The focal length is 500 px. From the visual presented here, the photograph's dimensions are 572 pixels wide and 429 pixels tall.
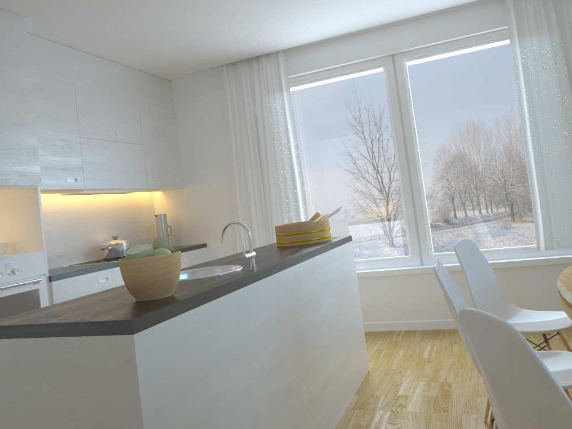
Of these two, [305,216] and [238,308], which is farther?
[305,216]

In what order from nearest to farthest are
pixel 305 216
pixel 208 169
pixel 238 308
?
pixel 238 308 < pixel 305 216 < pixel 208 169

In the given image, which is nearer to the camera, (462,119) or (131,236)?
(462,119)

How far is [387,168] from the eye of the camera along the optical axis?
14.9 feet

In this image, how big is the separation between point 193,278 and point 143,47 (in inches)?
110

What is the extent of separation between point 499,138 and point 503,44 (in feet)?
2.61

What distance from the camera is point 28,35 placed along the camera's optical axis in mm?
3563

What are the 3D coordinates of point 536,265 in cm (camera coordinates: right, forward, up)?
(203, 407, -41)

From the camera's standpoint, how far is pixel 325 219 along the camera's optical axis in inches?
132

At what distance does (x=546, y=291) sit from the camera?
160 inches

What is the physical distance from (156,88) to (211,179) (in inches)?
42.7

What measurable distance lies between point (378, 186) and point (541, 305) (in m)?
1.65

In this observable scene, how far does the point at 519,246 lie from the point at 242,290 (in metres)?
3.11

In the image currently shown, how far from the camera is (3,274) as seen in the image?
2996 mm

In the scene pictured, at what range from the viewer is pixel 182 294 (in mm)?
1679

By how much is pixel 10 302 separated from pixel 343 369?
204 centimetres

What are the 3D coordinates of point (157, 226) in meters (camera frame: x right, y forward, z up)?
(-1.31, 5.11, -0.12)

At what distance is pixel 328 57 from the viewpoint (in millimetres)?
4598

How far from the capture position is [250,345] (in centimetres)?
194

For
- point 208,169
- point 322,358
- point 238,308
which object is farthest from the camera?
point 208,169

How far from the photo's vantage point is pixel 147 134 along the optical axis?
4759 millimetres

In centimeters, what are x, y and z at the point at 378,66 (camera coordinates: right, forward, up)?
(85, 451, 136)

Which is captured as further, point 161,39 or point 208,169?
point 208,169
